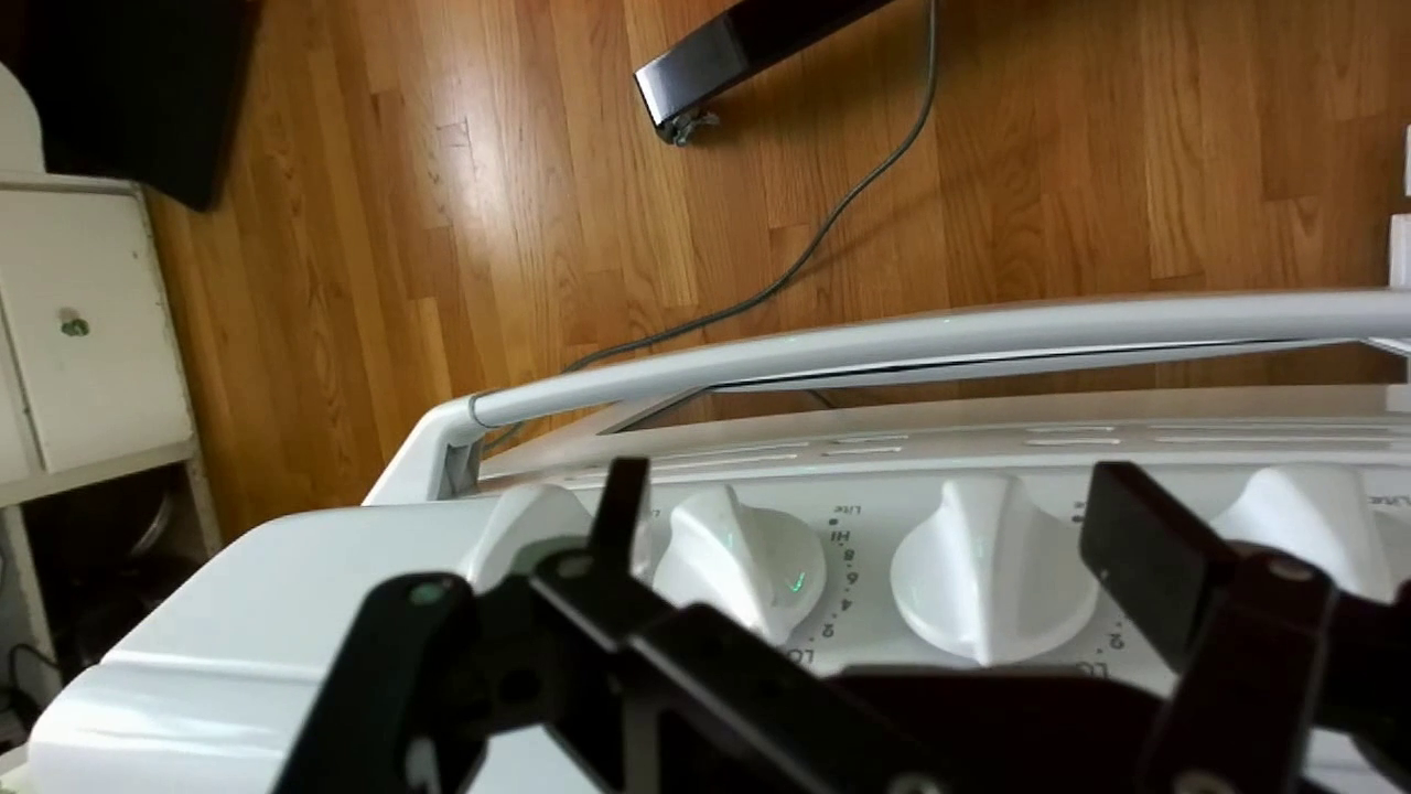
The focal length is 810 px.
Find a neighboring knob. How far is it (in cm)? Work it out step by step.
Pixel: (992, 580)
Endpoints: (922, 523), (1074, 635)
Span in pixels = sqrt((1074 - 922)**2 + (635 - 523)**2) = 189 px
Real span ~ 4.7 cm
Depth = focal length * real span / span in pixels = 810 * 4.7 / 189 = 20.1 cm
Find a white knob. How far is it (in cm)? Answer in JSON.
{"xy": [1301, 511], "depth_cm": 18.1}
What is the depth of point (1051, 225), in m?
1.00
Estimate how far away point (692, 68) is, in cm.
101.0
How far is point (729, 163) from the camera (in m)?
1.13
